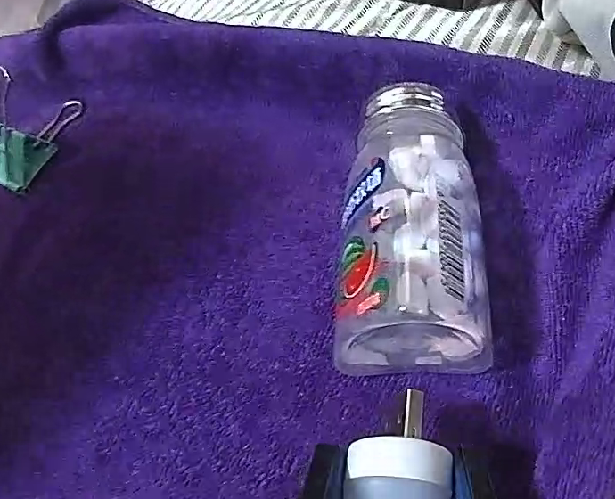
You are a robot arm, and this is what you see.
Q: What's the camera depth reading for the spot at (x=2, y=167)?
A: It's 223mm away.
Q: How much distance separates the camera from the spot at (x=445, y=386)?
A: The spot at (x=445, y=386) sits about 133mm away.
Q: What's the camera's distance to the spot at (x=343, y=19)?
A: That's 243mm.
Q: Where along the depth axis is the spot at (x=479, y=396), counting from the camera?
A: Somewhere near 129mm.
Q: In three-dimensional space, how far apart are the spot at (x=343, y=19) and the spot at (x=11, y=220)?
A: It comes to 173mm.
